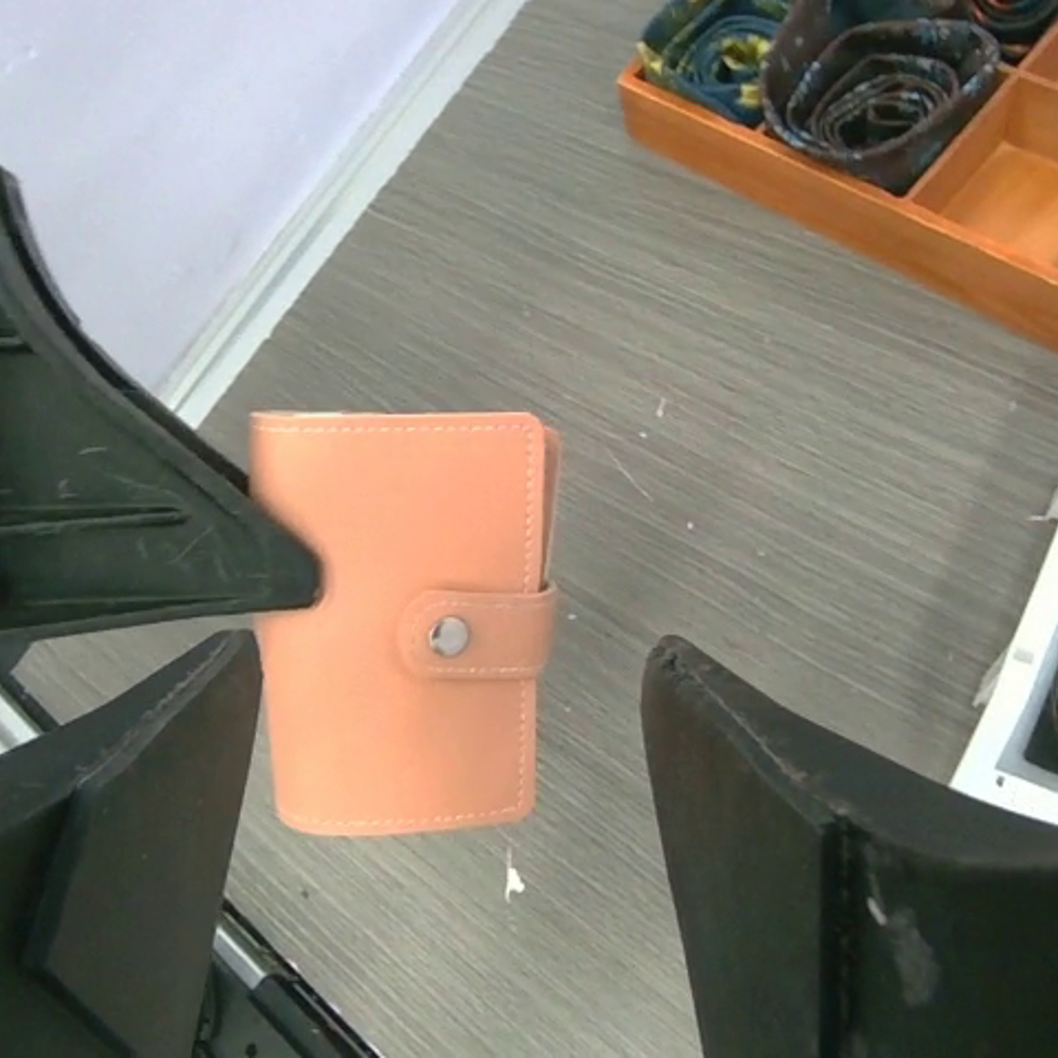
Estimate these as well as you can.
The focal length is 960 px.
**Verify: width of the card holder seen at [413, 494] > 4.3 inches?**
no

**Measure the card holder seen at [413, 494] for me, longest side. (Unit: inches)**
I'd say 4.0 inches.

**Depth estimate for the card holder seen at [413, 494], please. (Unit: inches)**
Maybe 8.6 inches.

